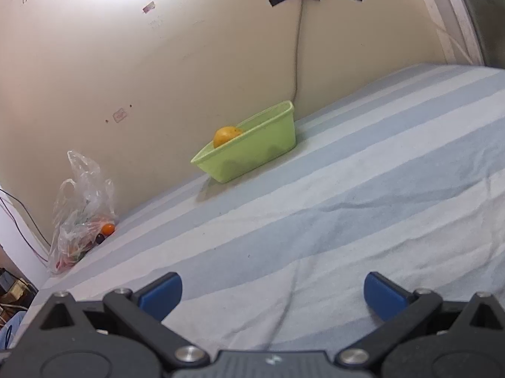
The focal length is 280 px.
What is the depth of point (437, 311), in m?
0.072
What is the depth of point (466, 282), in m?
0.117
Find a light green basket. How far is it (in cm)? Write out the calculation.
Position in the image: (268, 136)
Edges: (202, 169), (293, 121)
Size in pixels = √((293 − 202)² + (169 − 121)²) = 103 px
Actual size ≈ 15.1 cm
Distance = focal length × actual size ÷ size in pixels = 280 × 15.1 ÷ 103 = 41.0 cm
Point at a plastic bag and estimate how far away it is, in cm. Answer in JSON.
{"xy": [83, 207], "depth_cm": 57.1}
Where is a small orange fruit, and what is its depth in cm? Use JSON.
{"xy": [224, 133], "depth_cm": 47.8}
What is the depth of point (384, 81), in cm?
49.6
